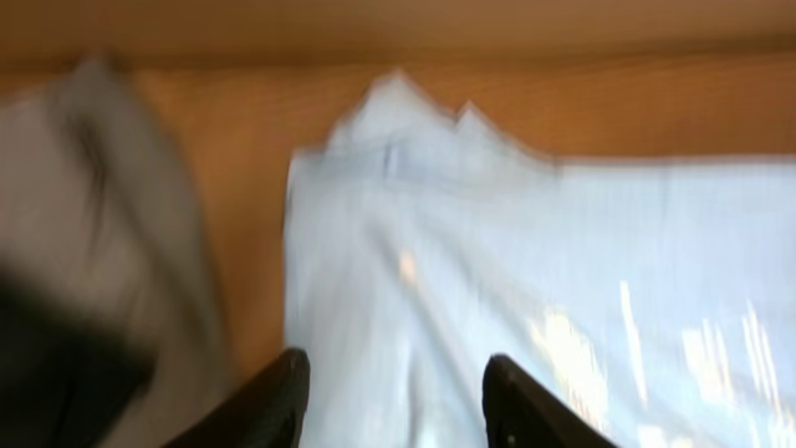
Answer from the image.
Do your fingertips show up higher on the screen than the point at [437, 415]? yes
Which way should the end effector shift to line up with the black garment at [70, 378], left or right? left
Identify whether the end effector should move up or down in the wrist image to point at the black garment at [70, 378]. down
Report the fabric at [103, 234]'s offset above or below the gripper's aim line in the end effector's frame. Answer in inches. 1.1 inches down
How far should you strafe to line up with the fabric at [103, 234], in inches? 6.3 inches to the left
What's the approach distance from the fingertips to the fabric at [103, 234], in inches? 4.7 inches
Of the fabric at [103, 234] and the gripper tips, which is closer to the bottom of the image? the gripper tips
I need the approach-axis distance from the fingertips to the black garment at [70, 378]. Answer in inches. 2.6 inches
